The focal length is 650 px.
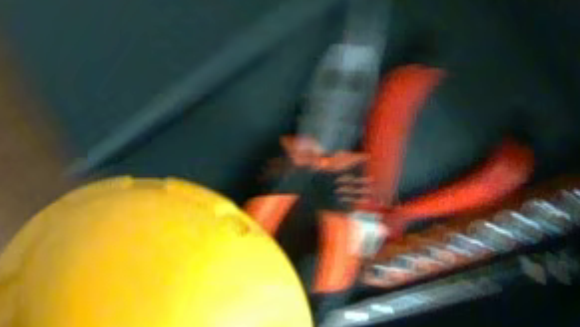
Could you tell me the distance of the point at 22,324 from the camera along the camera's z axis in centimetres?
5.8

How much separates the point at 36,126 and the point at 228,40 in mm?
124

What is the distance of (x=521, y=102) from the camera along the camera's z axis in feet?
1.089

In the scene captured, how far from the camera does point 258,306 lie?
0.064 meters

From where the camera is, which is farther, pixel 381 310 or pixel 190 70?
pixel 381 310

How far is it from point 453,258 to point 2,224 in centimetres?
21.4

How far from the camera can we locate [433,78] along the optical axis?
324 mm

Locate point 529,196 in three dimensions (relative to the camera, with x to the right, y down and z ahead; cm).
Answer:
(10.6, 1.6, 32.3)

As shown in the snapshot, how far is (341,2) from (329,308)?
0.467 ft

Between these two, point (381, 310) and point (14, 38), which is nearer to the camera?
point (14, 38)

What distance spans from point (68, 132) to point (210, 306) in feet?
0.595

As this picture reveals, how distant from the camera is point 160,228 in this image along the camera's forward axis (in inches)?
2.52

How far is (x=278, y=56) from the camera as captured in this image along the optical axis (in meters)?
0.314

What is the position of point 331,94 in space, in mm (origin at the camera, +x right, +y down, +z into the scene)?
(18, -32, 318)

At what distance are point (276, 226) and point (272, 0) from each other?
114 millimetres

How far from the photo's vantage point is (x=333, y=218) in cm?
30.8

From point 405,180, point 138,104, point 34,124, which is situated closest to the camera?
point 138,104

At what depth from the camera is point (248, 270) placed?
0.065m

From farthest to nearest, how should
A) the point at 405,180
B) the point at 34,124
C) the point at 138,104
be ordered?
1. the point at 405,180
2. the point at 34,124
3. the point at 138,104

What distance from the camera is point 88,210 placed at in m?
0.065

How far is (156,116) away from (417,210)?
143 millimetres

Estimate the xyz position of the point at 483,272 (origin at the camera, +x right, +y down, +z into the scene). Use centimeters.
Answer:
(8.8, 5.1, 32.4)

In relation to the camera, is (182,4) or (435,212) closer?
(182,4)
